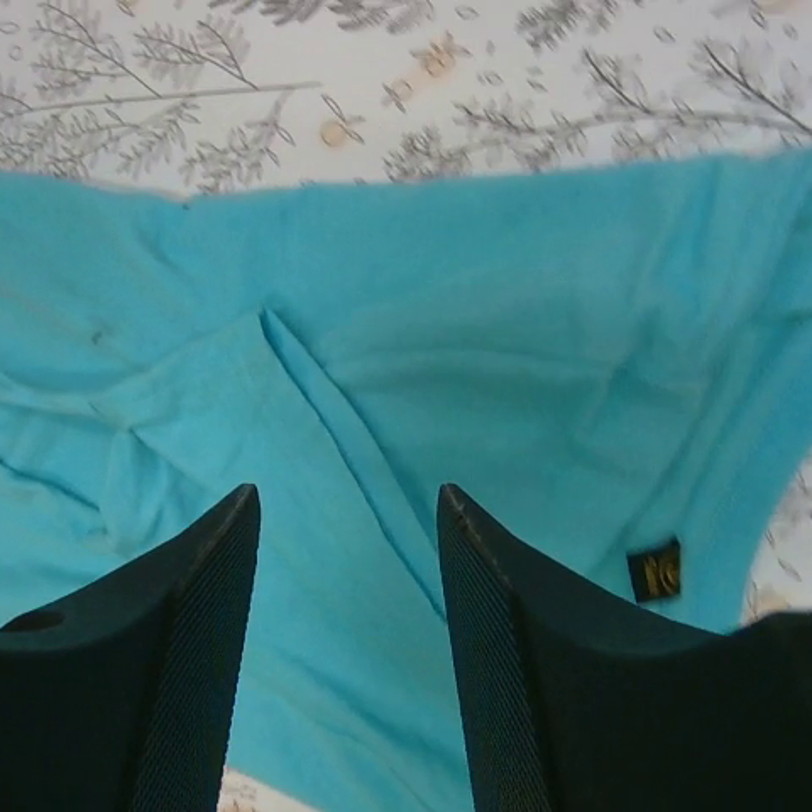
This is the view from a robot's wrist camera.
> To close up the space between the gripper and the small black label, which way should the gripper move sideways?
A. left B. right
B
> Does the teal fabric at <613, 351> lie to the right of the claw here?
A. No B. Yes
B
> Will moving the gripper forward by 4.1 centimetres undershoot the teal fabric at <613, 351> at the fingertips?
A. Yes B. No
A
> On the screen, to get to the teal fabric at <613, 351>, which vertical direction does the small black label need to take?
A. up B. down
A
